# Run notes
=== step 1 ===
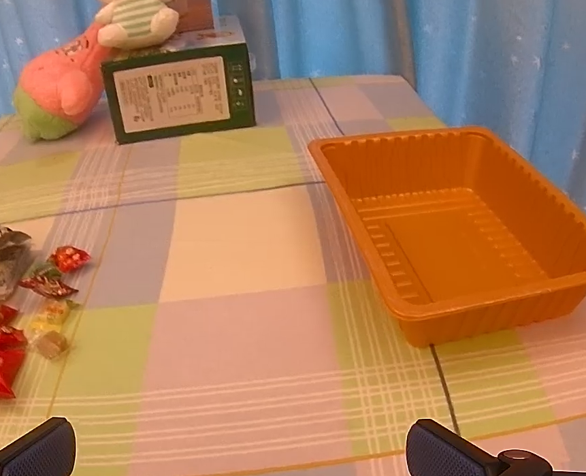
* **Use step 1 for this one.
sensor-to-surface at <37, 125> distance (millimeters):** 724
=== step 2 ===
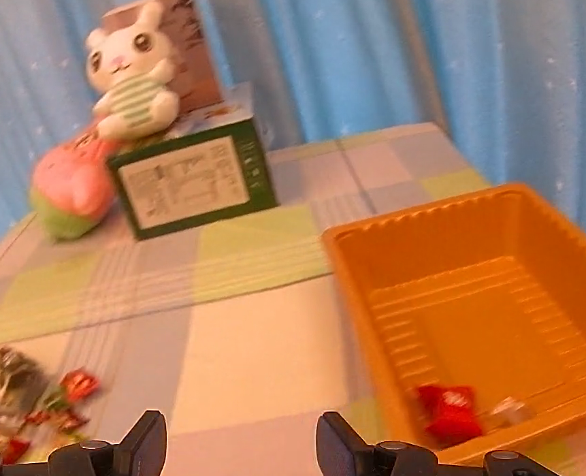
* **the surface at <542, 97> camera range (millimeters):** 815
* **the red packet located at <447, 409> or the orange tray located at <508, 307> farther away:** orange tray
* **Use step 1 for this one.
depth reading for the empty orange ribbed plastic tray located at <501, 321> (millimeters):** 361
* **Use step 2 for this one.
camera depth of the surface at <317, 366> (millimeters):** 418
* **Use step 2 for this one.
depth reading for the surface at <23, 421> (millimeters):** 402
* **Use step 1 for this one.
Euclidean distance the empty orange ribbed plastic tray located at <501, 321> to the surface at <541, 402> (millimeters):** 69
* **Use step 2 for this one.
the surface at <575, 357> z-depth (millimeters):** 354
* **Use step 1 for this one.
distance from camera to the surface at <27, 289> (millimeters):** 414
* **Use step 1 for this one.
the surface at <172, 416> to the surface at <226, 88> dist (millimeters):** 486
